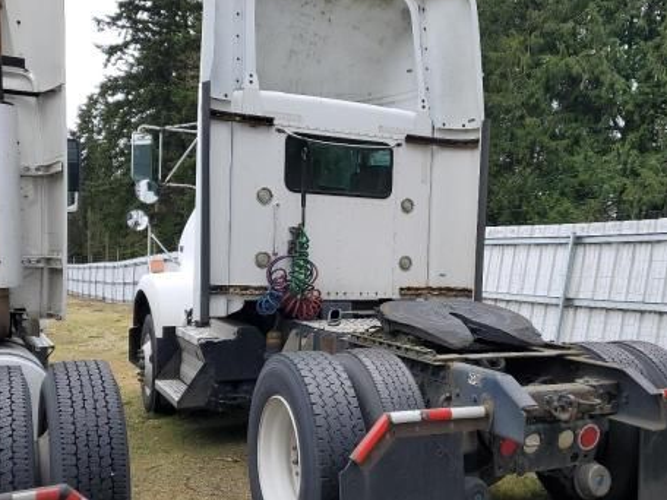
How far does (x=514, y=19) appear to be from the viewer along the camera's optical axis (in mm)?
23967

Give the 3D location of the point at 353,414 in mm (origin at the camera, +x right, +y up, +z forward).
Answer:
(96, -794, 3542)

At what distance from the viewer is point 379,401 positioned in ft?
11.7

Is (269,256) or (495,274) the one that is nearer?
(269,256)

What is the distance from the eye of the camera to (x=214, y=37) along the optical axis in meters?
5.39

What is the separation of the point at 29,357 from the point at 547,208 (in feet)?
63.9

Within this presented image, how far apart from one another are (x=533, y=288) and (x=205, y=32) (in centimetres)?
615

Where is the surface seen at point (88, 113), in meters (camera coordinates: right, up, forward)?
(-17.68, 9.89, 55.04)

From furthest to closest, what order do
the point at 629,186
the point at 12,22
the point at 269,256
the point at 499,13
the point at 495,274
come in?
the point at 499,13 > the point at 629,186 > the point at 495,274 > the point at 269,256 > the point at 12,22

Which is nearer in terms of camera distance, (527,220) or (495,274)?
(495,274)

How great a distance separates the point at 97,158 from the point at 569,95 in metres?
24.2

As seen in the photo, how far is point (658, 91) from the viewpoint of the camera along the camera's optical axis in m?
21.0

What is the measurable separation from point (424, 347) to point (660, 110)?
2003 centimetres

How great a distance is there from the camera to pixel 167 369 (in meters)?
6.77

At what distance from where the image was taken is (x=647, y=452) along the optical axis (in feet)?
12.4

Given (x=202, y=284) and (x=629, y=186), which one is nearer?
(x=202, y=284)

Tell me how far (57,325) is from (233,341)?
43.8 feet

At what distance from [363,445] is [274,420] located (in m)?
1.00

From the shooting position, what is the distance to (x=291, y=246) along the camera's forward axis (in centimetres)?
563

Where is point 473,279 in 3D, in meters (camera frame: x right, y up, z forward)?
(1.17, -0.25, 6.12)

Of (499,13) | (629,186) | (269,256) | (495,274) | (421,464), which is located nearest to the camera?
(421,464)

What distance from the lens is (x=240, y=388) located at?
582 centimetres

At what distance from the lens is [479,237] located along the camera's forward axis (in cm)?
606
